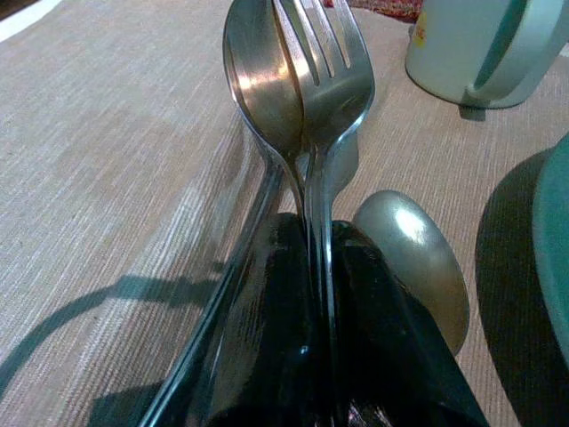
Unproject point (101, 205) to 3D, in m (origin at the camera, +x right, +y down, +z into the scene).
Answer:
(-0.072, -0.001, 0.141)

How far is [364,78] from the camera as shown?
0.415ft

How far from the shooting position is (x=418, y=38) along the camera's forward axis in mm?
194

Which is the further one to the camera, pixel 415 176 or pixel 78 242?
pixel 415 176

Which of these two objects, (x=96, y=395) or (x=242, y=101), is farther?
(x=242, y=101)

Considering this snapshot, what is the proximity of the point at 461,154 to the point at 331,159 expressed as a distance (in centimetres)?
9.6

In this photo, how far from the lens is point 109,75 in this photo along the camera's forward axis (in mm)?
204

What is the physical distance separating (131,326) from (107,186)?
0.07 meters

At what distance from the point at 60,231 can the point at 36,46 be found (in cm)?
15.6

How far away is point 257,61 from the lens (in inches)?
4.72

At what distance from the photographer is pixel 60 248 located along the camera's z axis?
128 mm

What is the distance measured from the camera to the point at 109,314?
112 mm

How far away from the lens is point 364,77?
0.13m

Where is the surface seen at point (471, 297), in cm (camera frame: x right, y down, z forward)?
(6.4, 3.1, 12.3)

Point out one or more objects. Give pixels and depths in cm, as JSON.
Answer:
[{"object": "spoon", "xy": [263, 84], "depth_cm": 12.0}, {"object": "fork", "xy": [328, 61], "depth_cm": 12.2}]

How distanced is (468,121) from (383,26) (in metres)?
0.11

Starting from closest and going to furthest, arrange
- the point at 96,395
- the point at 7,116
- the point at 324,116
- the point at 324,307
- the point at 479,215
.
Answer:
the point at 324,307
the point at 96,395
the point at 324,116
the point at 479,215
the point at 7,116

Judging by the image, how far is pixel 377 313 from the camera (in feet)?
0.20
